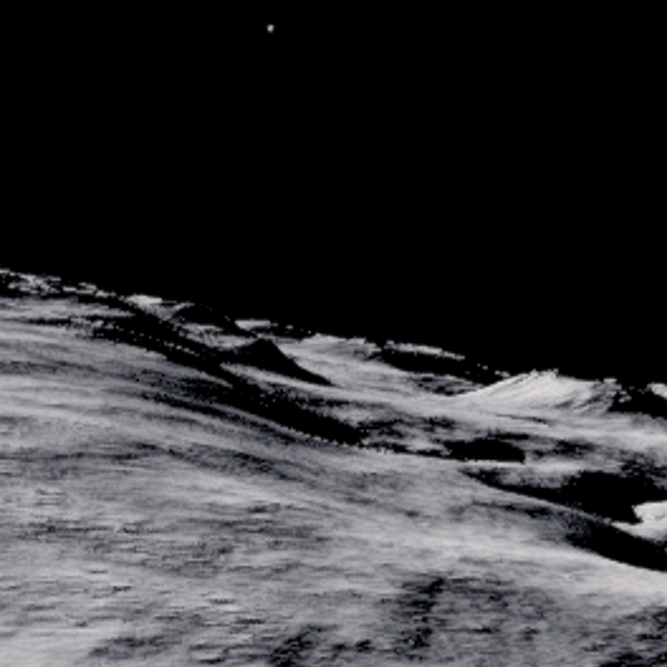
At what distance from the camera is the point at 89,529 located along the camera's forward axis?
56998 mm

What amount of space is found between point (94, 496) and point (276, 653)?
30.2 metres

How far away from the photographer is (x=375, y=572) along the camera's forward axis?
55819mm

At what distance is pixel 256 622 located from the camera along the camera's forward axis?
4336 centimetres

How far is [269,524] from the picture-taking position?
64.6m

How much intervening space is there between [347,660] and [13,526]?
26.6 metres

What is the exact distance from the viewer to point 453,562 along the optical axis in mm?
62789

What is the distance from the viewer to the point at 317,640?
42044 mm

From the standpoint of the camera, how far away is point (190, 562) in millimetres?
52425

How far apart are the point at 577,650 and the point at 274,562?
21.2 meters

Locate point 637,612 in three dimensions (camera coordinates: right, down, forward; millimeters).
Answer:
(22998, 21377, 55678)

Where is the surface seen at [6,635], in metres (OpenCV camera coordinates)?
(-14.40, 14.05, 37.84)

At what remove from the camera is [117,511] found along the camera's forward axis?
62157mm

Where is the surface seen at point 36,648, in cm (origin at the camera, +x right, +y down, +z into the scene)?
(-1276, 1424, 3659)

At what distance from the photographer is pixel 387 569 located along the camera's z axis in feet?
187
